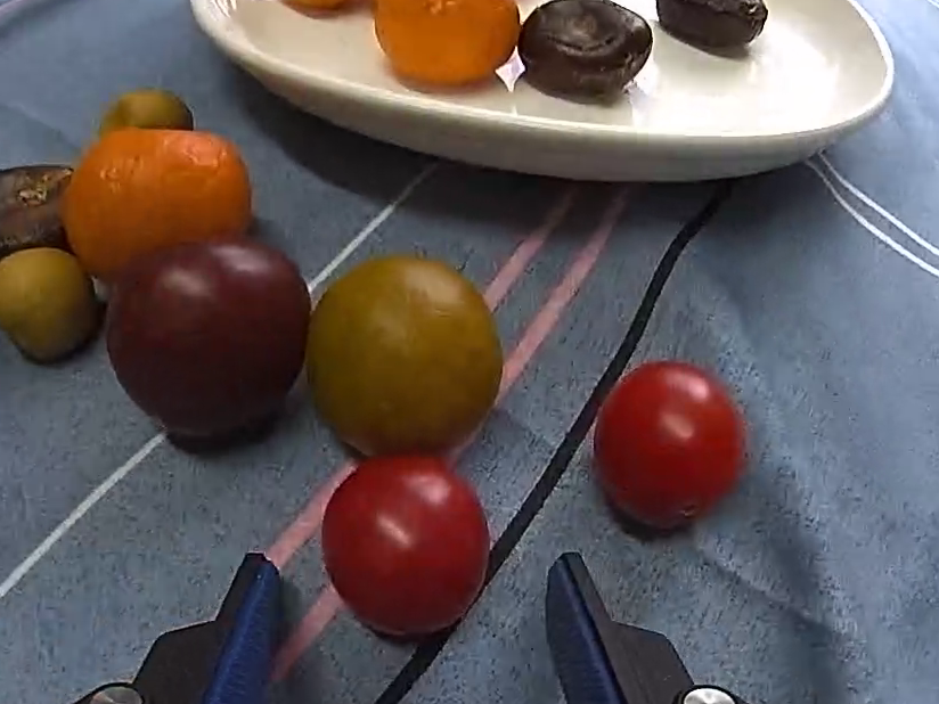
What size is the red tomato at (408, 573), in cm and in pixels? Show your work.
Real span ≈ 3.1 cm
Edge pixels: (399, 456), (414, 640)
Span in pixels = sqrt((414 - 399)^2 + (640 - 456)^2) = 185 px
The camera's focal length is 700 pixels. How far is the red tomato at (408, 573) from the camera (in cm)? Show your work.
Distance = focal length * real span / span in pixels = 700 * 3.1 / 185 = 11.7 cm
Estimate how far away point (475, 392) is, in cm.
12.2
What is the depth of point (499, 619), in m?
0.123
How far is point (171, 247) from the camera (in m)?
0.127
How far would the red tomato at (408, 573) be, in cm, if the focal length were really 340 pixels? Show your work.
Distance = focal length * real span / span in pixels = 340 * 3.1 / 185 = 5.7 cm
